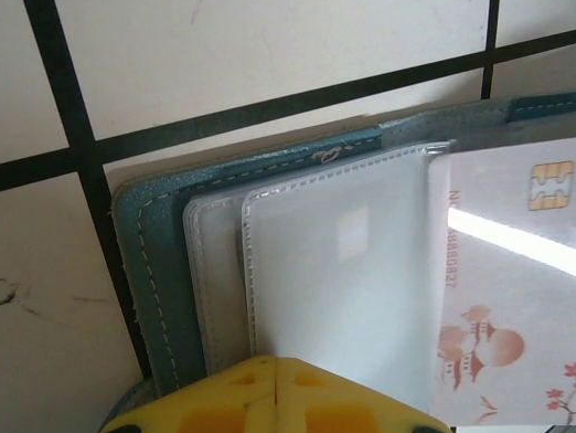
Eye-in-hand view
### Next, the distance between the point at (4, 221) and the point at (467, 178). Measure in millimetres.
92

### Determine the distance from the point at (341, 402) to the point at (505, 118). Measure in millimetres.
84

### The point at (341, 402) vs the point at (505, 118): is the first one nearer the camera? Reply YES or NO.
YES.

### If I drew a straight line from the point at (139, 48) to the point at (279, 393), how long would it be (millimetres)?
60

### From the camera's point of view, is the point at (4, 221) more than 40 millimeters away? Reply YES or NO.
YES.

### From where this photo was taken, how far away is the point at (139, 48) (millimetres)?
67

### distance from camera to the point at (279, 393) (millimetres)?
73

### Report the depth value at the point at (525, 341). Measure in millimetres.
118

